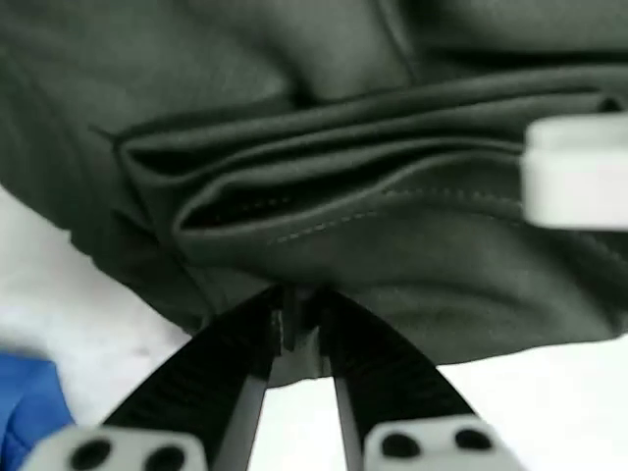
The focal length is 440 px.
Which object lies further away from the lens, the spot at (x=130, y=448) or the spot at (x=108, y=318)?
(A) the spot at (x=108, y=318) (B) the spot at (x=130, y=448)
A
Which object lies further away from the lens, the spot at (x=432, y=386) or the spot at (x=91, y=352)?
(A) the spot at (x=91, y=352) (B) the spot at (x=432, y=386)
A
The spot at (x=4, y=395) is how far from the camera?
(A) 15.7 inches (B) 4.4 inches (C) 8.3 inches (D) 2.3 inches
B
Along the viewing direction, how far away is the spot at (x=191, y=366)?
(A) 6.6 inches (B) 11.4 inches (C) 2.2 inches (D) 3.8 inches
D
